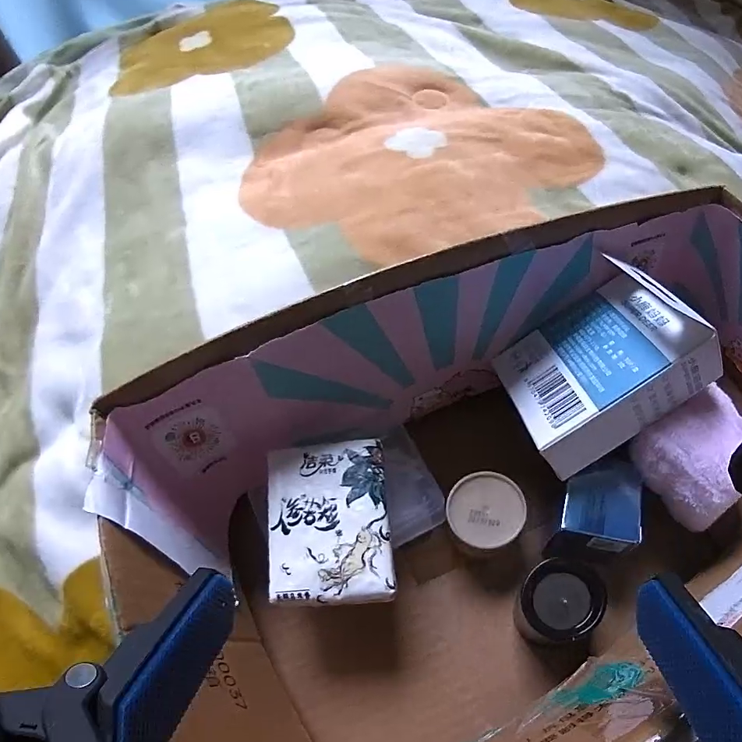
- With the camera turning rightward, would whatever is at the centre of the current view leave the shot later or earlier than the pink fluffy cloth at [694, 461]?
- earlier
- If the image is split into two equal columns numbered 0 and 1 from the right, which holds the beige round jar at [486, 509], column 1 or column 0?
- column 0
